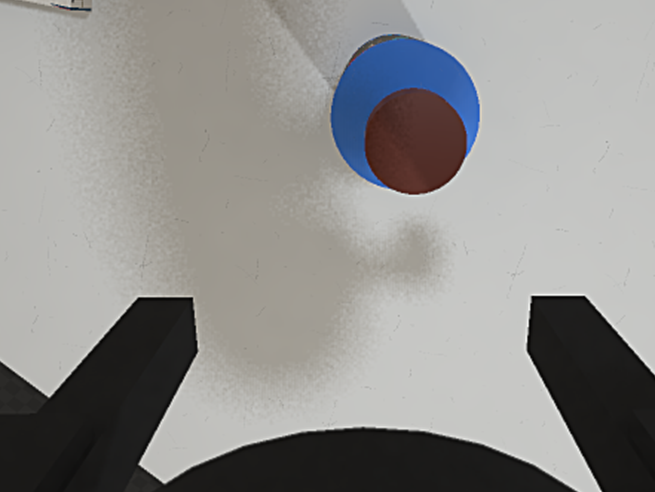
estimated 3D distance, the surface at (174, 238) to the surface at (407, 0) (inches): 7.6
estimated 3D distance, the bottle at (410, 119) to the surface at (80, 406) (inches): 4.3
estimated 3D distance, the surface at (180, 437) to the surface at (447, 207) (inches): 9.6
